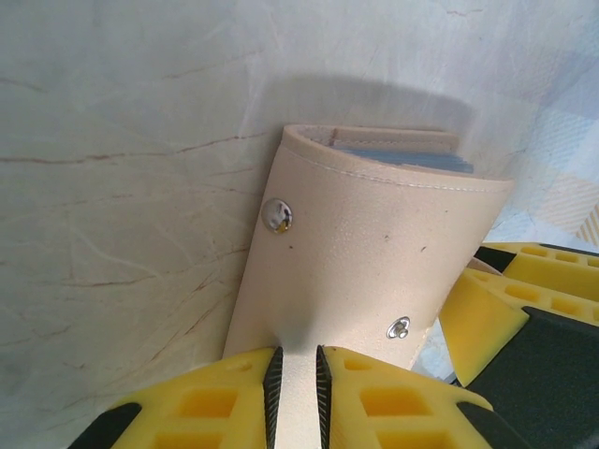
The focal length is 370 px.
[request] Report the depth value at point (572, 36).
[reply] ~0.144 m.
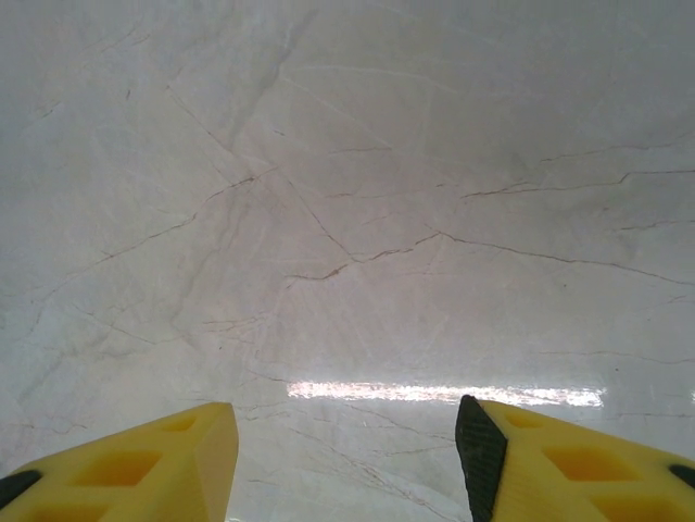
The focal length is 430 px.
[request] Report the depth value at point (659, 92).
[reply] ~0.126 m.
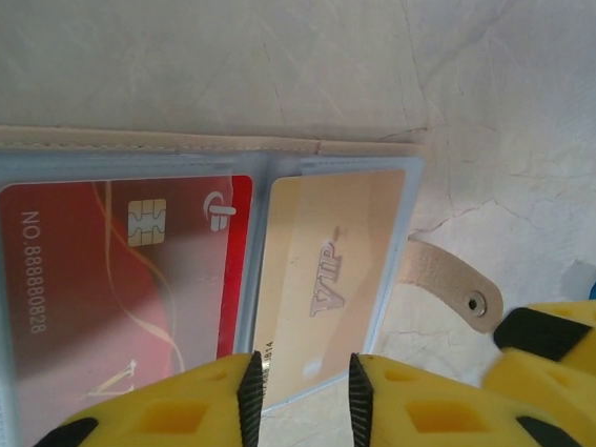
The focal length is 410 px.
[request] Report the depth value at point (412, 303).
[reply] ~0.206 m.
